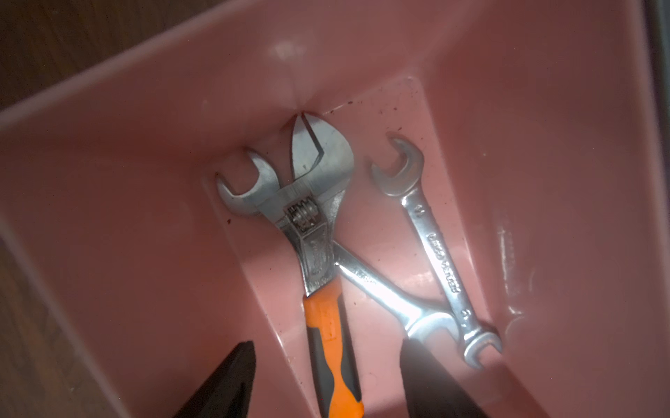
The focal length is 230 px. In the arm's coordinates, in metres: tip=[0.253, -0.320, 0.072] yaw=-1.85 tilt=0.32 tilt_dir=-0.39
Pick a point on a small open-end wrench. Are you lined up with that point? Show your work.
Small open-end wrench: at (401, 186)
Spot straight below the gripper: (329, 293)
Error right in the picture ≈ 0.044 m
Error up in the picture ≈ 0.056 m
Picture right, in the arm's axes = (cos(yaw), sin(yaw)) = (cos(-1.85), sin(-1.85)) = (-0.276, -0.961)
Picture up, in the arm's axes = (-sin(yaw), cos(yaw)) = (0.961, -0.276)
Move = error right × picture right + error up × picture up = 0.044 × (-0.276, -0.961) + 0.056 × (0.961, -0.276) = (0.042, -0.058) m
Target = tip + move = (0.253, -0.320) + (0.042, -0.058) = (0.295, -0.378) m
Length of the move = √(0.042² + (-0.058)²) = 0.072 m
Lined up (within 0.02 m)? 0.072 ≥ 0.02, so no
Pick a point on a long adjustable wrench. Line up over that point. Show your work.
Long adjustable wrench: at (301, 206)
Spot straight below the gripper: (329, 293)
Error right in the picture ≈ -0.015 m
Error up in the picture ≈ 0.047 m
Picture right, in the arm's axes = (cos(yaw), sin(yaw)) = (cos(-1.85), sin(-1.85)) = (-0.276, -0.961)
Picture up, in the arm's axes = (-sin(yaw), cos(yaw)) = (0.961, -0.276)
Move = error right × picture right + error up × picture up = -0.015 × (-0.276, -0.961) + 0.047 × (0.961, -0.276) = (0.049, 0.001) m
Target = tip + move = (0.253, -0.320) + (0.049, 0.001) = (0.302, -0.319) m
Length of the move = √(0.049² + 0.001²) = 0.049 m
Already lined up (within 0.02 m)? 0.049 ≥ 0.02, so no
